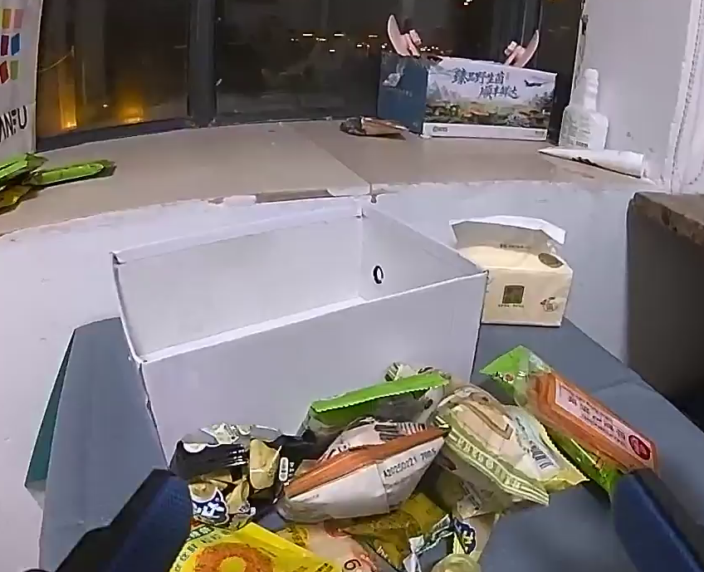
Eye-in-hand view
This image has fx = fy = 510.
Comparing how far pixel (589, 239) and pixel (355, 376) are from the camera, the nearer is pixel (355, 376).
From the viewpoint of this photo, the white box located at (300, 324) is 34.9 cm away.
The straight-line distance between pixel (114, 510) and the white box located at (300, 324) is 20.2 cm.
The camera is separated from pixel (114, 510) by 32.7 cm.
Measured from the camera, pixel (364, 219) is 58.2 cm away.
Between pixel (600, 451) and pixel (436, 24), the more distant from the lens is pixel (436, 24).
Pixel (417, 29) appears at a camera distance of 108.8 cm.
